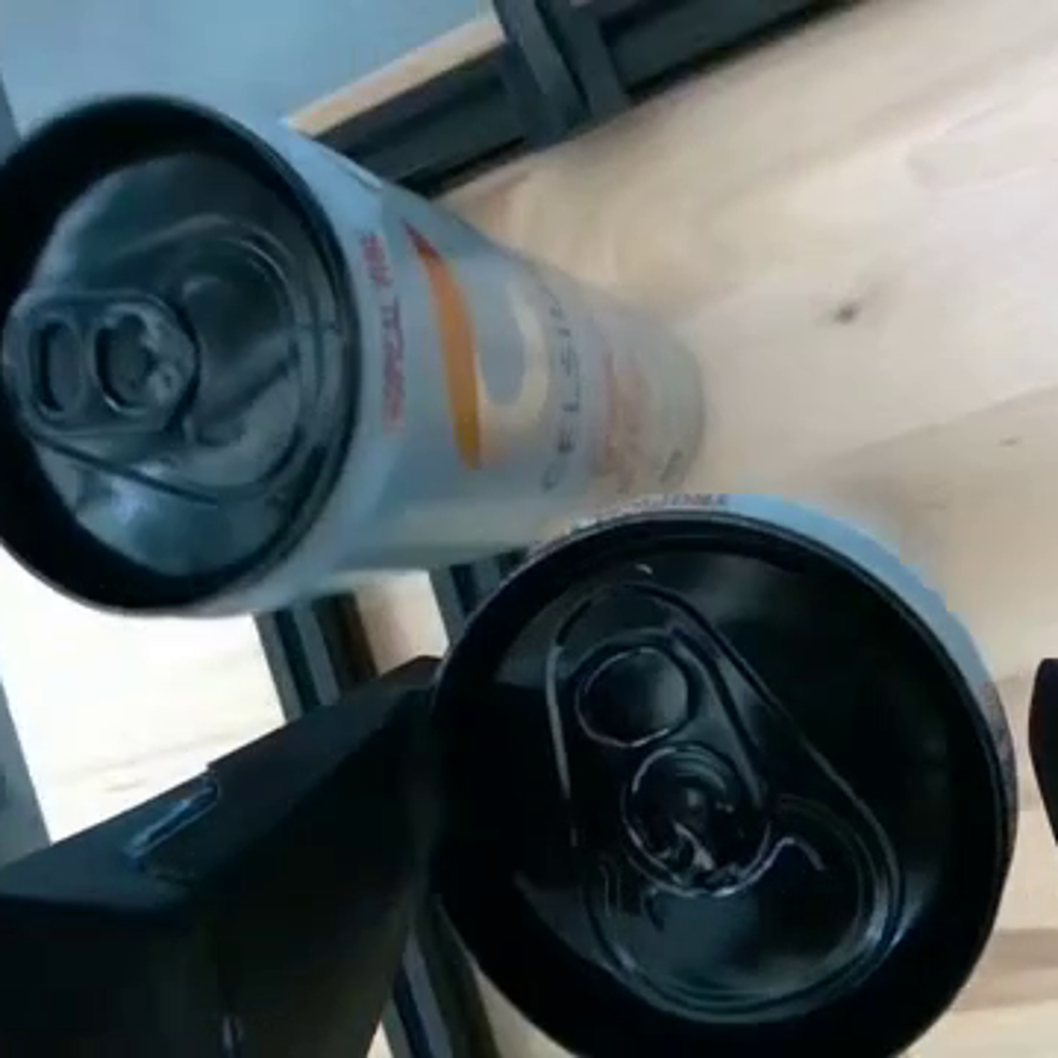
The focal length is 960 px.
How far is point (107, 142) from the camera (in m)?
0.091
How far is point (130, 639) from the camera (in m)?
0.277
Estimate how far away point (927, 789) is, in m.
0.092
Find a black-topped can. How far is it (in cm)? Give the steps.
Position in the image: (718, 715)
Edges: (448, 775), (1012, 775)
Apparent span = 1012 − 448 = 564 px
Real span ≈ 5.7 cm
Distance = focal length × real span ÷ apparent span = 960 × 5.7 ÷ 564 = 9.7 cm
